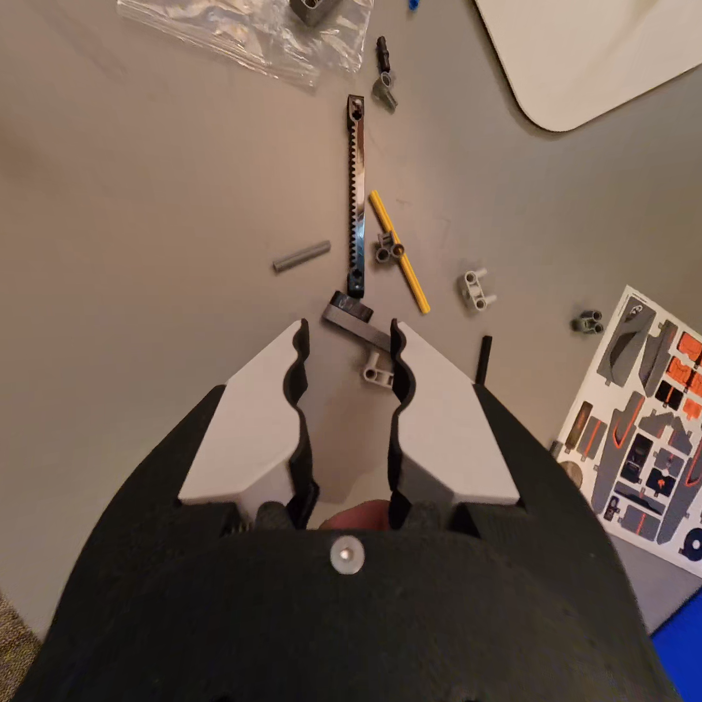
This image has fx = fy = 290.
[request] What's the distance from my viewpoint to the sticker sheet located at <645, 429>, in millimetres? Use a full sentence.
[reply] The camera sees the sticker sheet located at <645, 429> at a depth of 201 millimetres.
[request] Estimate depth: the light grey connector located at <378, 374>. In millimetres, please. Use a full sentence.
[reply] Along the camera's viewing axis, the light grey connector located at <378, 374> is 161 millimetres out.
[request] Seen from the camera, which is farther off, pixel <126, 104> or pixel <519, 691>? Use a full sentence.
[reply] In this photo, of pixel <126, 104> and pixel <519, 691>, the more distant one is pixel <126, 104>.
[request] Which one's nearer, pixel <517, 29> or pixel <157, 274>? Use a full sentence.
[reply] Measured from the camera, the closer of pixel <517, 29> and pixel <157, 274> is pixel <157, 274>.
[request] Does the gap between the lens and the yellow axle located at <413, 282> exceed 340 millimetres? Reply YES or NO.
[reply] NO.
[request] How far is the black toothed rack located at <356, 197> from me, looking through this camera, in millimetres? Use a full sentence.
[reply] In camera coordinates, the black toothed rack located at <356, 197> has a depth of 152 millimetres.
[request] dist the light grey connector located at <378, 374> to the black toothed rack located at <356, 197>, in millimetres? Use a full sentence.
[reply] As the crow flies, the light grey connector located at <378, 374> to the black toothed rack located at <356, 197> is 93 millimetres.
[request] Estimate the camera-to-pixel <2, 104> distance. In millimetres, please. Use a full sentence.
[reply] Pixel <2, 104> lies at roughly 129 millimetres from the camera.
